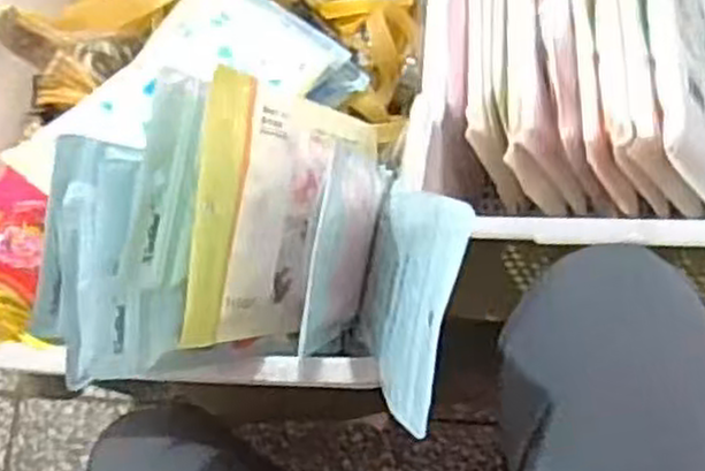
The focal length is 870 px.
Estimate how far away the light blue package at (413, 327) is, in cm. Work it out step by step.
Endpoints: (454, 198), (404, 430)
Physical size: about 13.0 cm
Size in the image = sqrt((454 - 404)^2 + (430 - 198)^2) = 237 px
Depth = focal length * physical size / size in the image = 870 * 13.0 / 237 = 47.7 cm
